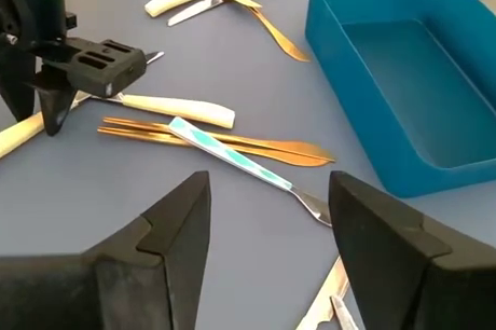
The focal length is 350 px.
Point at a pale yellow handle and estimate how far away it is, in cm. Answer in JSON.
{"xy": [205, 112], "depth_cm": 32.7}
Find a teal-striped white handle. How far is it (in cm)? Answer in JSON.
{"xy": [183, 129], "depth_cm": 30.7}
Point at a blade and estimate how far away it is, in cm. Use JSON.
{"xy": [319, 313], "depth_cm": 24.5}
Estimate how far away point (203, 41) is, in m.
0.40
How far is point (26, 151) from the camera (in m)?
0.30
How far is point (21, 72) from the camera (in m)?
0.26
